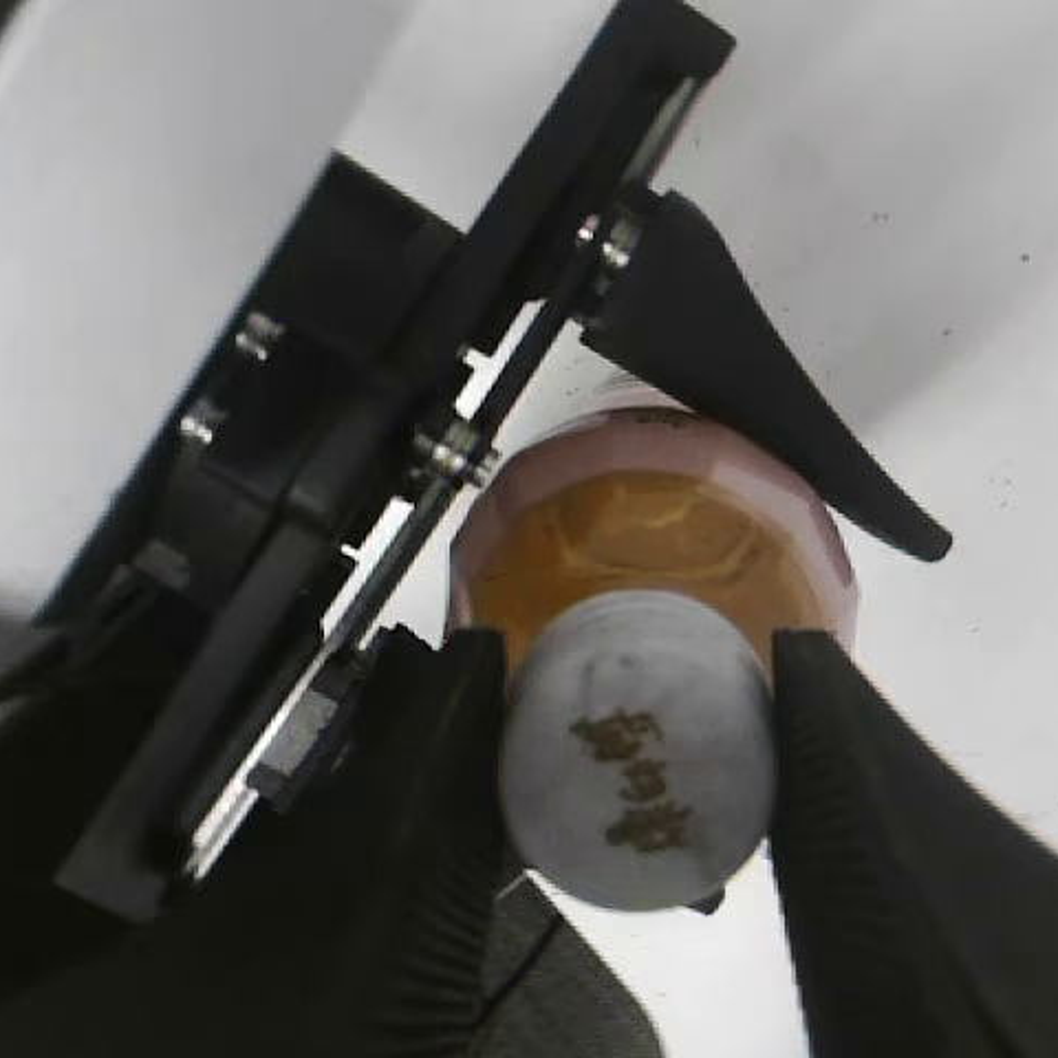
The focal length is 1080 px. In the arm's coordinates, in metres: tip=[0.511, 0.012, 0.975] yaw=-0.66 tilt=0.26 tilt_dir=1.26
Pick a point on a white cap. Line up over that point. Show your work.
White cap: at (642, 772)
Where the gripper would land: (643, 715)
Error right in the image ≈ 0.001 m
Error up in the image ≈ 0.002 m
Image right, in the arm's axes = (cos(yaw), sin(yaw)) = (cos(-0.66), sin(-0.66)) = (0.790, -0.613)
Image up, in the arm's axes = (-sin(yaw), cos(yaw)) = (0.613, 0.790)
Move = error right * image right + error up * image up = 0.001 * (0.790, -0.613) + 0.002 * (0.613, 0.790) = (0.002, 0.001) m
Target = tip + move = (0.511, 0.012) + (0.002, 0.001) = (0.513, 0.013) m
Length of the move = sqrt(0.002^2 + 0.001^2) = 0.002 m
Lined up already (within 0.02 m)? 0.002 < 0.02, so yes
